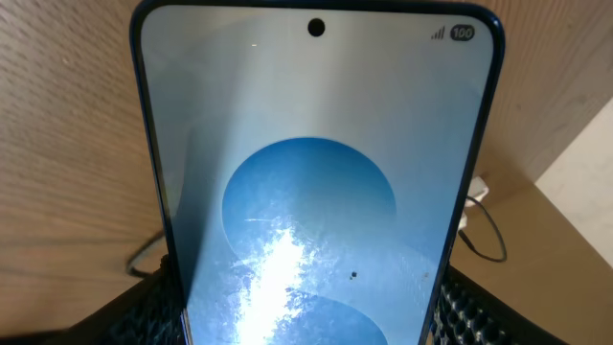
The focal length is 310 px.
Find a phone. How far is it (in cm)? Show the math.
Pixel: (316, 100)
Endpoints: (154, 172), (471, 172)
Apparent size = 471 - 154 = 317 px
Real size ≈ 7.7 cm
Depth = focal length × real size / apparent size = 310 × 7.7 / 317 = 7.5 cm
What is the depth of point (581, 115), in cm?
46.9
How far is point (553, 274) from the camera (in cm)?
76.7
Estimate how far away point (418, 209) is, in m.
0.079
